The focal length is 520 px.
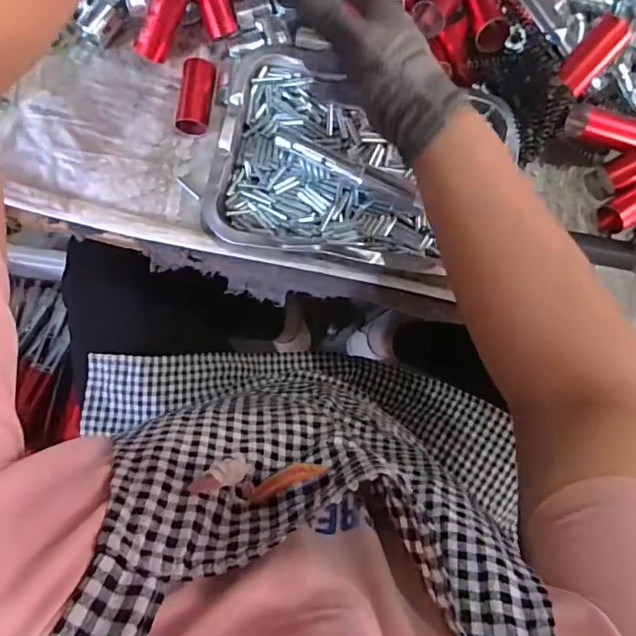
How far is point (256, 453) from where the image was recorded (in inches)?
11.73

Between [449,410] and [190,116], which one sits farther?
[449,410]

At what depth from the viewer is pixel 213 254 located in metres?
0.461

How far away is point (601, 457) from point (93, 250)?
1.812 feet

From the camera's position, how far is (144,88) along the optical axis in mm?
482

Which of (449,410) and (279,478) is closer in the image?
(279,478)

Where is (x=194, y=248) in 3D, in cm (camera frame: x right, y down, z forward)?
(-10.8, -6.1, 45.6)

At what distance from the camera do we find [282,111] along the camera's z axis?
0.464 meters

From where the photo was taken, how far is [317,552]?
0.240 metres

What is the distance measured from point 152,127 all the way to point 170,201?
0.236 ft

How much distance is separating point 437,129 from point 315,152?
151 millimetres

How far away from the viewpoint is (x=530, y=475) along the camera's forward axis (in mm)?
337

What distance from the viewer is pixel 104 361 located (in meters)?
0.587

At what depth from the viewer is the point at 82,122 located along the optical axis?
0.466 m

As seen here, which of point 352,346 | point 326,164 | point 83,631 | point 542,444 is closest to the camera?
point 83,631

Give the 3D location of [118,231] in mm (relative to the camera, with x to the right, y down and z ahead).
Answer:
(-175, -76, 457)

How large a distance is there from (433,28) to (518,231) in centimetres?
22.1

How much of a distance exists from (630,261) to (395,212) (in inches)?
8.88

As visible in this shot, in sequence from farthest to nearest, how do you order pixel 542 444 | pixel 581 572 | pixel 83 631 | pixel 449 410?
pixel 449 410 → pixel 542 444 → pixel 581 572 → pixel 83 631

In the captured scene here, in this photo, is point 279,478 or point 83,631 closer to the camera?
point 83,631

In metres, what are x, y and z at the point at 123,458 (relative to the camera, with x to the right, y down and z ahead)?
(-0.099, 0.071, 0.270)

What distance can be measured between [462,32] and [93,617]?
48.7cm

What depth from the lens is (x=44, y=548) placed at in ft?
0.618
